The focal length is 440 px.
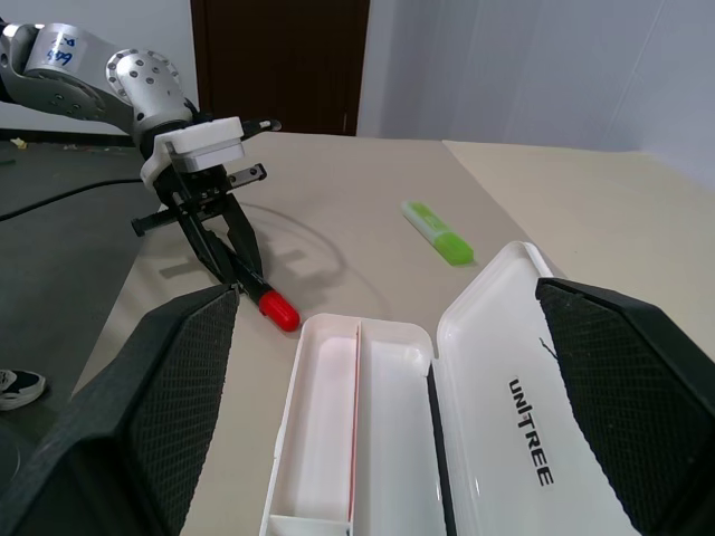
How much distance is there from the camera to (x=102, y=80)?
31.3 centimetres

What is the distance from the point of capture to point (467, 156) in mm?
706

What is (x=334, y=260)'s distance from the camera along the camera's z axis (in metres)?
0.398

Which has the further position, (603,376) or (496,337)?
(496,337)

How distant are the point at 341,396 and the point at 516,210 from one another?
14.78 inches

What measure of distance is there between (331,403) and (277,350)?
0.059m

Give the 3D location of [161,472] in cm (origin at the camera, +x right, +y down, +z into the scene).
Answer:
(-2.8, 3.0, 6.3)

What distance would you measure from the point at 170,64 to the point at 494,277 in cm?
29.4

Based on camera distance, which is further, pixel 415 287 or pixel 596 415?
pixel 415 287

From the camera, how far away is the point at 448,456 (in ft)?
0.776

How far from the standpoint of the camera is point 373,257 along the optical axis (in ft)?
1.340

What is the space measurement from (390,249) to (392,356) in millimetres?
149

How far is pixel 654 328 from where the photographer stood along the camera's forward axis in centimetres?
6.9

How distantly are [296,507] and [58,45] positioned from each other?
33.6cm

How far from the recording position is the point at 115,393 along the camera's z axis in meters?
0.059

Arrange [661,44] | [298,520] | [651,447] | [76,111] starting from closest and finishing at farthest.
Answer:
[651,447]
[298,520]
[76,111]
[661,44]

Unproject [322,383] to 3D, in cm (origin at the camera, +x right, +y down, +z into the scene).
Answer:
(-1.9, 7.1, 27.1)

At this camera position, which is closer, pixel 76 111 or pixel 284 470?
pixel 284 470

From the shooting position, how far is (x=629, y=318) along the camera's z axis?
0.071 metres

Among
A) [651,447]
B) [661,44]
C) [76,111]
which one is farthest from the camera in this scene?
[661,44]

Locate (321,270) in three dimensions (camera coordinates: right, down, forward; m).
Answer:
(-0.027, 0.002, 0.381)

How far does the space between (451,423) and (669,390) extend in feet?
0.645

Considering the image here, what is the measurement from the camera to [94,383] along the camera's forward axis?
0.061m
